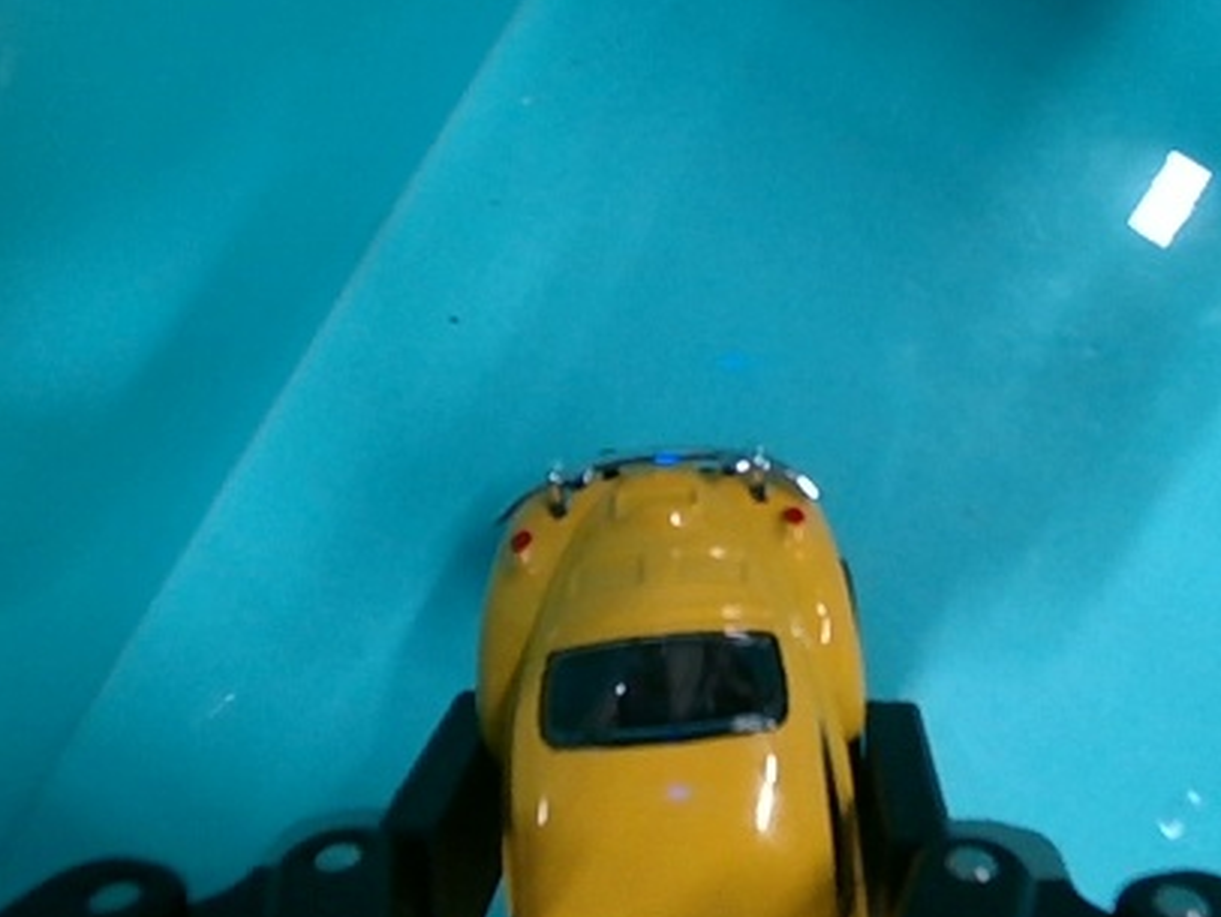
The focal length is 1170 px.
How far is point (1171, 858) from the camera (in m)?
0.180
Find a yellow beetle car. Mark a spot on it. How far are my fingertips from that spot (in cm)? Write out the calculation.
Where the fingertips would meet: at (694, 765), depth ≈ 16.4 cm
Yellow beetle car: at (666, 665), depth ≈ 12.8 cm
Ahead = object depth - fingertip depth = 12.8 - 16.4 = -3.6 cm
Right of the fingertips ≈ -0.1 cm
Down from the fingertips ≈ -2.4 cm
Distance = √(ahead² + right² + down²) = √((-3.6)² + (-0.1)² + (-2.4)²) = 4.3 cm
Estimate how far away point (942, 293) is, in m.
0.177
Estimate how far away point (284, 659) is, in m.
0.177
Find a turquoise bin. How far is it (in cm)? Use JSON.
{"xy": [398, 64], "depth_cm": 15.0}
